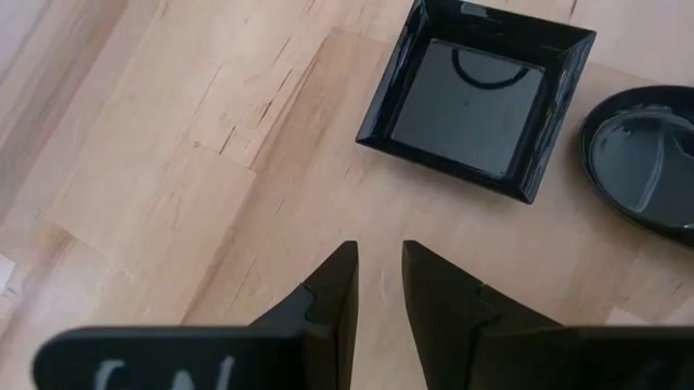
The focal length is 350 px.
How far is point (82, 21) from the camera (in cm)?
18.4
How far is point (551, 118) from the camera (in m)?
0.120
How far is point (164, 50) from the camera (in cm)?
17.0
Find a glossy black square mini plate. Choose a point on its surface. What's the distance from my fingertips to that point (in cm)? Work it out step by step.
Where the fingertips would meet: pixel (382, 260), depth ≈ 11.0 cm
Glossy black square mini plate: pixel (466, 113), depth ≈ 13.1 cm
Forward = object depth − fingertip depth = 13.1 − 11.0 = 2.1 cm
Right of the fingertips ≈ 3.4 cm
Down from the fingertips ≈ -5.1 cm
Distance = √(forward² + right² + down²) = √(2.1² + 3.4² + (-5.1)²) = 6.5 cm
